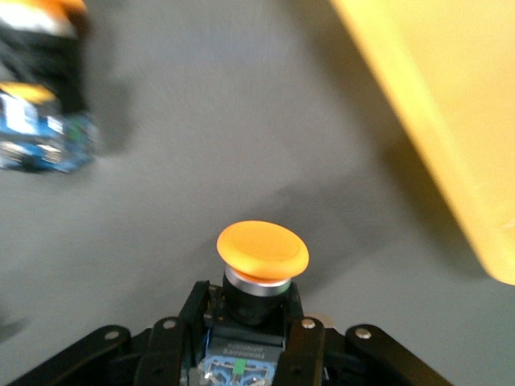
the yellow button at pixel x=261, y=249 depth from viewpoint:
5 inches
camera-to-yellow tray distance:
7 inches
